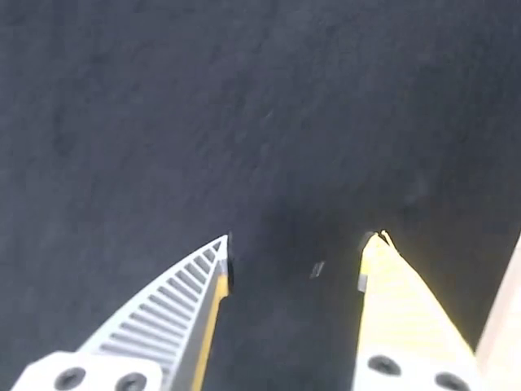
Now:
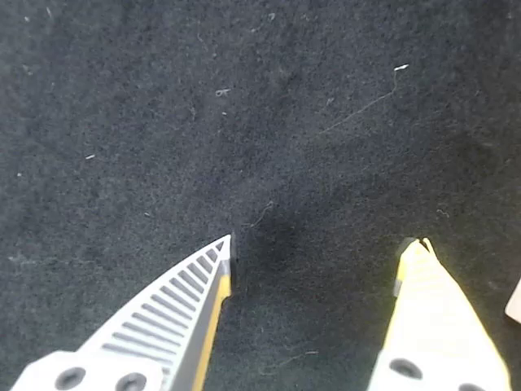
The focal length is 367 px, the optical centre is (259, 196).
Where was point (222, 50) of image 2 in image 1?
hidden
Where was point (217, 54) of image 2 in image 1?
hidden
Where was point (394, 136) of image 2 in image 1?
out of view
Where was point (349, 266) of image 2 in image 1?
out of view
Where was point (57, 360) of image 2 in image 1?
on the gripper
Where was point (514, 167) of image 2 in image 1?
out of view
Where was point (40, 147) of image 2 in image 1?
out of view
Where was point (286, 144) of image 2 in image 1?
out of view
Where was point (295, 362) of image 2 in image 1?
out of view
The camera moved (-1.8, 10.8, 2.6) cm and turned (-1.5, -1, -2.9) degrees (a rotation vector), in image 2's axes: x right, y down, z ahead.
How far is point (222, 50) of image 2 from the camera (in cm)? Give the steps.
In image 1: hidden, so can't triangulate
Depth ≈ 13.7 cm
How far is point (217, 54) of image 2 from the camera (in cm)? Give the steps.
In image 1: hidden, so can't triangulate
Depth ≈ 13.7 cm
